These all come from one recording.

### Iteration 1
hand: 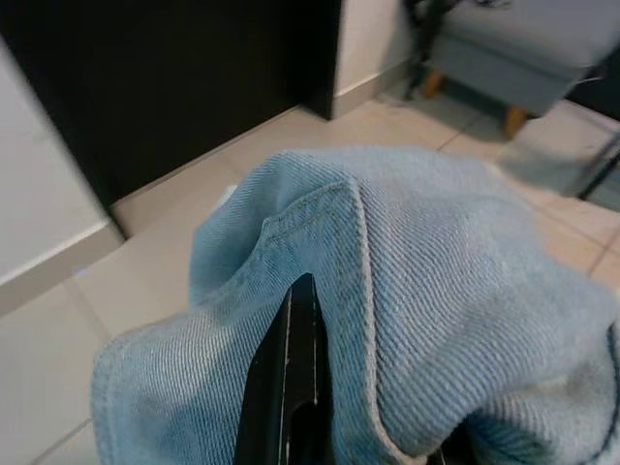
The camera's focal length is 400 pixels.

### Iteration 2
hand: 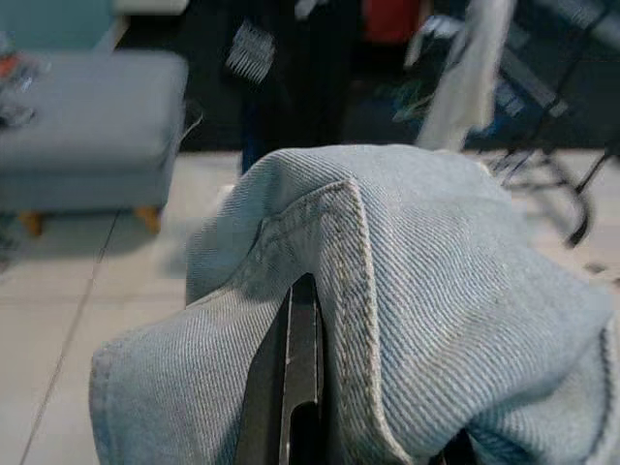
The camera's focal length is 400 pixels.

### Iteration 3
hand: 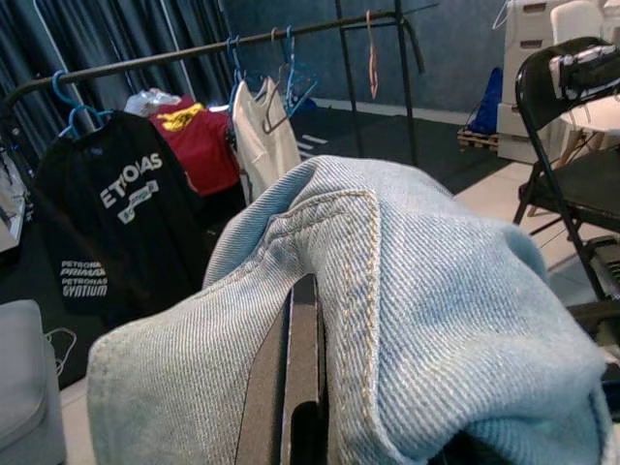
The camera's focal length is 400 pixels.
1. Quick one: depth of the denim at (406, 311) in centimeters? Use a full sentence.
The distance from the camera to the denim at (406, 311) is 7.3 cm.
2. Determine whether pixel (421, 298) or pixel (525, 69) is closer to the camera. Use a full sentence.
Depth-wise, of pixel (421, 298) and pixel (525, 69), the nearer is pixel (421, 298).
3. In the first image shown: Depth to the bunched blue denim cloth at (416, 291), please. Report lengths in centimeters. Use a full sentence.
Relative to the camera, the bunched blue denim cloth at (416, 291) sits at a depth of 7.3 cm.
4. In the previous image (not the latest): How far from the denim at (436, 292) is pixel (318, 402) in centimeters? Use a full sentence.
A string stretched from pixel (318, 402) to the denim at (436, 292) would measure 3.0 cm.
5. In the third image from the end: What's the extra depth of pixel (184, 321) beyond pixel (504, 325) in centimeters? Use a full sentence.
Seen from the camera, pixel (184, 321) lies further off than pixel (504, 325) by about 4.8 cm.
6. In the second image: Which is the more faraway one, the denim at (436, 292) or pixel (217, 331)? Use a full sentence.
Measured from the camera, the farther of the denim at (436, 292) and pixel (217, 331) is pixel (217, 331).
